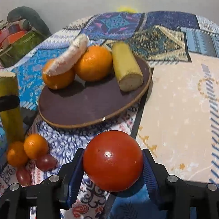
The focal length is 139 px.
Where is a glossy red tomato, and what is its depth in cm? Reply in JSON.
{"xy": [113, 161], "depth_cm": 8.9}
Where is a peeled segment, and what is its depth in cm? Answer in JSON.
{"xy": [68, 56], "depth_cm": 17.8}
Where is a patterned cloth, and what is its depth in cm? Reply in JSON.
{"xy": [206, 109], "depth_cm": 15.6}
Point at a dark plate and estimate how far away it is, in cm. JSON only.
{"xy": [89, 105], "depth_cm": 19.9}
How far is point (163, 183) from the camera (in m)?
0.069
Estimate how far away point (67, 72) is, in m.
0.212
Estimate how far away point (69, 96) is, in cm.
22.4
